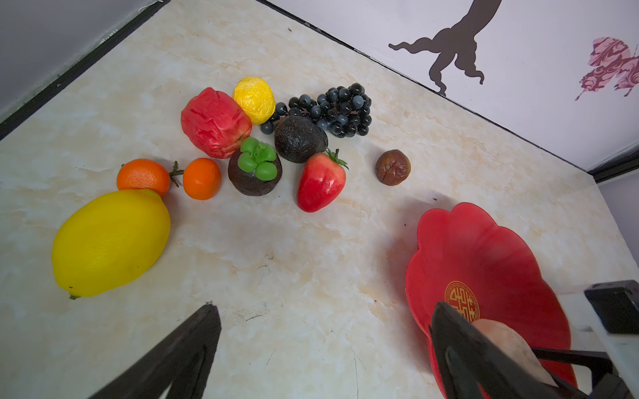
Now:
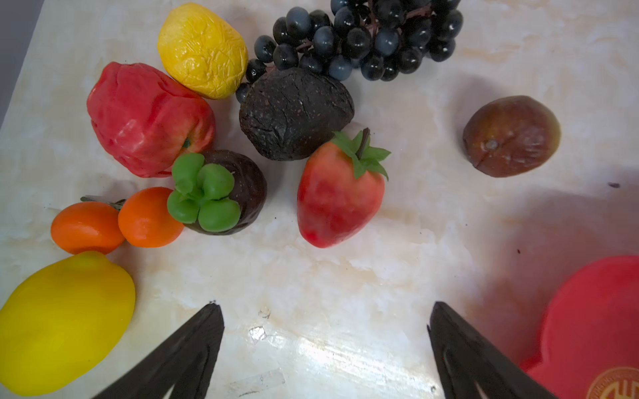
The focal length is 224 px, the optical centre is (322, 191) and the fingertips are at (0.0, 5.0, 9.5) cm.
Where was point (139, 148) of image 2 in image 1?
[225, 128]
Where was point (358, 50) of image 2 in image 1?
[331, 118]
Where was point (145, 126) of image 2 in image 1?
[232, 118]
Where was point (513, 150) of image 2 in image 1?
[395, 168]
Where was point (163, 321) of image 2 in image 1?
[183, 263]
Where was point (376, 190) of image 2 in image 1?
[343, 178]
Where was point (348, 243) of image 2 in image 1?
[323, 214]
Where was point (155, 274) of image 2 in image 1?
[181, 226]
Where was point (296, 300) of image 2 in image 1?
[291, 247]
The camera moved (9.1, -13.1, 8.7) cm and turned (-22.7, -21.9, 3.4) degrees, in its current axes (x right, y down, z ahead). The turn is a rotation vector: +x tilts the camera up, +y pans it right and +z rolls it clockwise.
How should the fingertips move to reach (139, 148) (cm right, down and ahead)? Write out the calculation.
In image 1: (225, 128)
Lens distortion: small
Without the rotation = (225, 128) rotated by (22.7, 21.9, -3.4) degrees = (301, 30)
Disparity in x = 301 - 139 = 162 px
Pixels from centre = 301 - 322 = -21 px
Depth = (focal length * move right - pixels from centre * move ahead) / disparity = (224 * 9.1 - (-21) * 8.7) / 162 = (2038.4 - (-182.7)) / 162 = 2221.1 / 162 = 13.7 cm
Right of the camera ≈ -11.2 cm
Down from the camera ≈ -2.4 cm
Offset = (right, down, depth) - fingertips = (-11.2, -2.4, 13.7) - (0.0, 5.0, 9.5) = (-11.2, -7.4, 4.2) cm
Between the fingers? no
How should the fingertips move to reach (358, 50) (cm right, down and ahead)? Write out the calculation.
In image 1: (331, 118)
Lens distortion: small
Without the rotation = (331, 118) rotated by (22.7, 21.9, -3.4) degrees = (430, -23)
Disparity in y = -23 - 50 = -73 px
Pixels from centre = -23 - 191 = -214 px
Depth = (focal length * move down - pixels from centre * move ahead) / disparity = (224 * (-13.1) - (-214) * 8.7) / (-73) = (-2934.4 - (-1861.8)) / (-73) = -1072.6 / (-73) = 14.7 cm
Right of the camera ≈ 2.4 cm
Down from the camera ≈ -8.7 cm
Offset = (right, down, depth) - fingertips = (2.4, -8.7, 14.7) - (0.0, 5.0, 9.5) = (2.4, -13.7, 5.2) cm
Between the fingers? no
